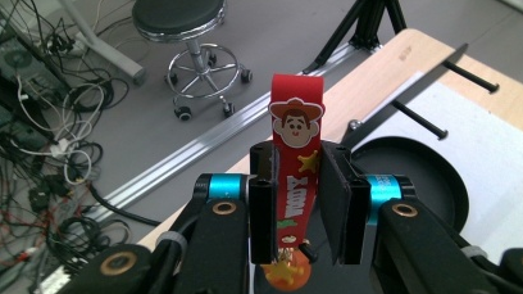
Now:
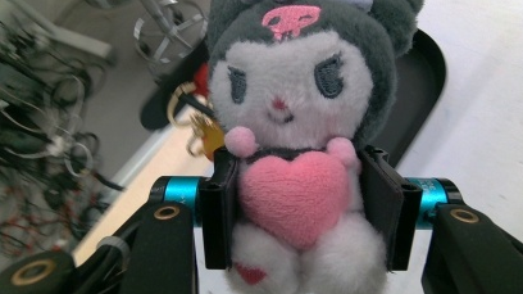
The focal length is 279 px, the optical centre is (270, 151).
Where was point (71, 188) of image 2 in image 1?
[60, 194]
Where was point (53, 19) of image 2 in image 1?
[97, 31]
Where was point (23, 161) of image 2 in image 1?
[22, 155]
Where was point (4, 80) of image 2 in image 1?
[33, 75]
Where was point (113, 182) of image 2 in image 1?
[105, 199]
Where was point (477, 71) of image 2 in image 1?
[492, 209]
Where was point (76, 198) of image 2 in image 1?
[62, 206]
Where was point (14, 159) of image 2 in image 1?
[14, 152]
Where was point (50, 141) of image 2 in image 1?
[55, 142]
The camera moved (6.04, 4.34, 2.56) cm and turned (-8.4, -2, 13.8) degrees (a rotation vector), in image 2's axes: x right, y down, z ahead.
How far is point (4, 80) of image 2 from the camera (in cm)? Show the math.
Match in image 1: (33, 75)
Lens distortion: small
Corrected for the turn = (33, 75) rotated by (8.4, 2, -13.8) degrees = (25, 92)
Disparity in x = 25 - 4 = 21 px
Pixels from centre = 25 - 270 = -245 px
Depth = (focal length * move right - pixels from centre * move ahead) / disparity = (279 * 6.04 - (-245) * 2.56) / 21 = (1685.16 - (-627.2)) / 21 = 2312.36 / 21 = 110.1 cm
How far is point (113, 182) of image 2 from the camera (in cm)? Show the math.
Match in image 1: (105, 199)
Lens distortion: small
Corrected for the turn = (105, 199) rotated by (8.4, 2, -13.8) degrees = (132, 193)
Disparity in x = 132 - 113 = 19 px
Pixels from centre = 132 - 270 = -138 px
Depth = (focal length * move right - pixels from centre * move ahead) / disparity = (279 * 6.04 - (-138) * 2.56) / 19 = (1685.16 - (-353.28)) / 19 = 2038.44 / 19 = 107.3 cm
